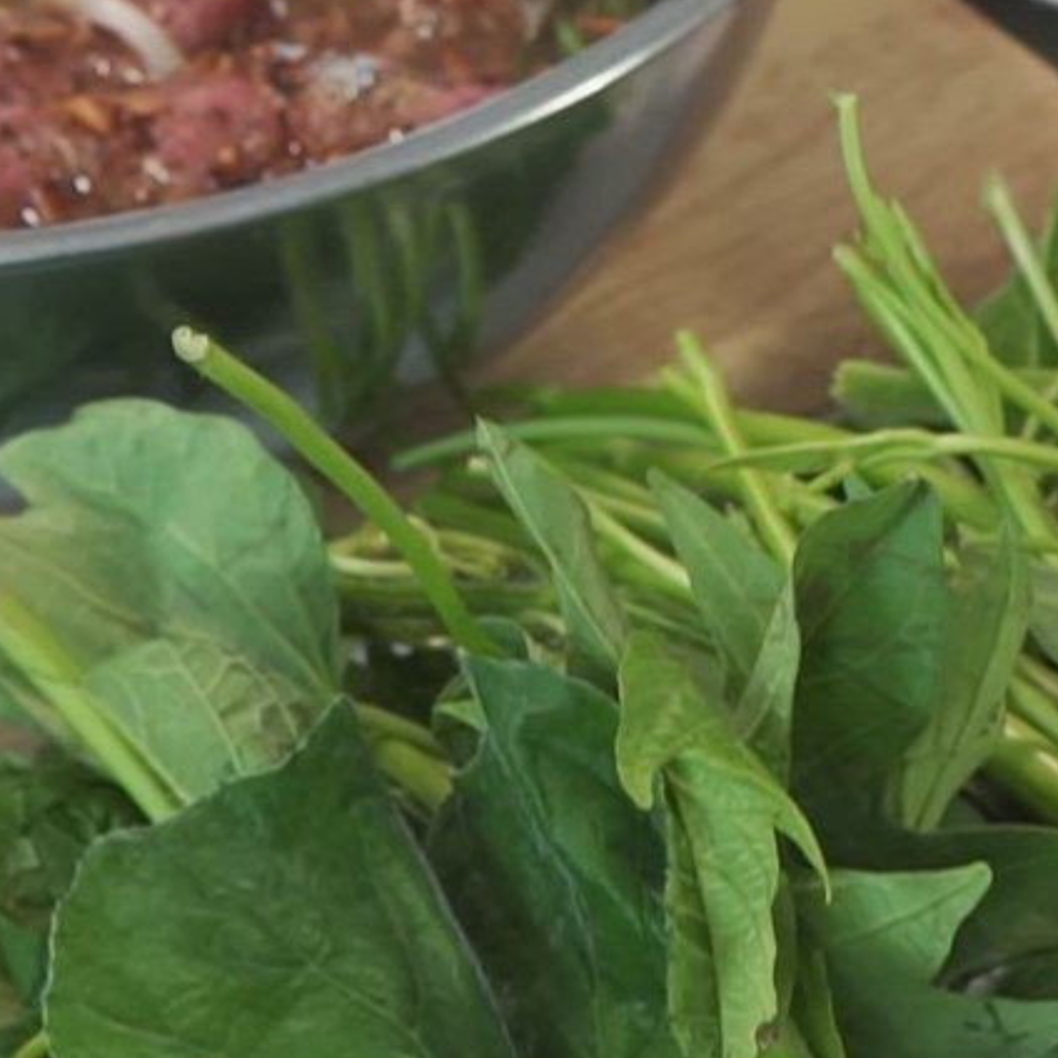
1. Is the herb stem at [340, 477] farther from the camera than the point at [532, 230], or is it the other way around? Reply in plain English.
Comparing the point at [532, 230] and the herb stem at [340, 477], the more distant object is the point at [532, 230].
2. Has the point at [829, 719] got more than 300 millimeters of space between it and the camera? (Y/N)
Y
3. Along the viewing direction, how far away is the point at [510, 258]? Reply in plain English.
From the viewpoint of this photo, the point at [510, 258] is 659 millimeters away.
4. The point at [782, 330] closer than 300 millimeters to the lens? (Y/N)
N
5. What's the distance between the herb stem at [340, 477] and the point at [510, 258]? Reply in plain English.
The distance separating the herb stem at [340, 477] and the point at [510, 258] is roughly 103 millimeters.
